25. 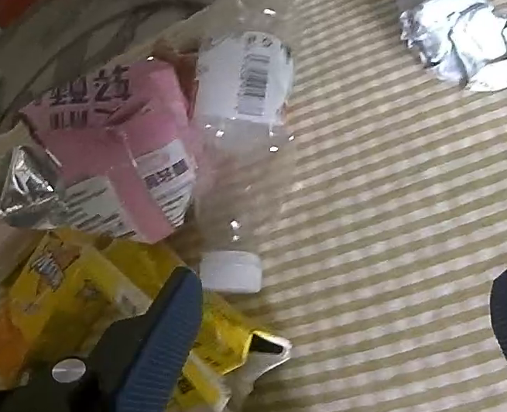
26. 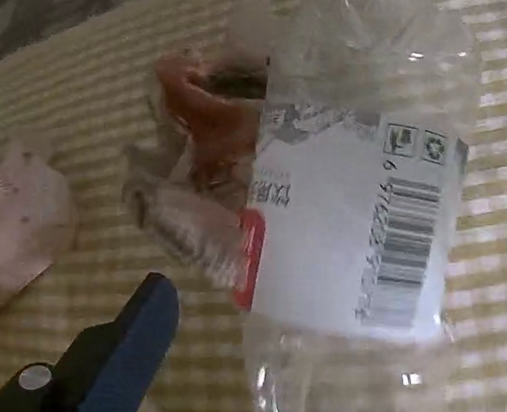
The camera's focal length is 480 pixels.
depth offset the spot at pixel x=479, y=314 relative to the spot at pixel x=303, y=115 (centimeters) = 3
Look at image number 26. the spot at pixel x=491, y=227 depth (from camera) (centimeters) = 14
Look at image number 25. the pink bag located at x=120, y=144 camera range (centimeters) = 20
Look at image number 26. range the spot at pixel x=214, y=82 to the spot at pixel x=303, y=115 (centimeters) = 5
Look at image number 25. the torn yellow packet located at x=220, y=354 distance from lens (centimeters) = 22
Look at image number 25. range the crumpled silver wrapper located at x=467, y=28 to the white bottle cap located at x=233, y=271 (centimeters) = 16
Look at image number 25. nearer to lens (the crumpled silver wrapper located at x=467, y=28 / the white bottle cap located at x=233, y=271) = crumpled silver wrapper
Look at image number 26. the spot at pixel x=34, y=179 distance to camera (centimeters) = 20
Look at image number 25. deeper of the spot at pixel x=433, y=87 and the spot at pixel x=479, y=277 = spot at pixel x=433, y=87
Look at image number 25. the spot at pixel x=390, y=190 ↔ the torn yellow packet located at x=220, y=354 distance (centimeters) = 12
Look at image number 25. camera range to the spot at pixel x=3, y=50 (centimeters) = 69
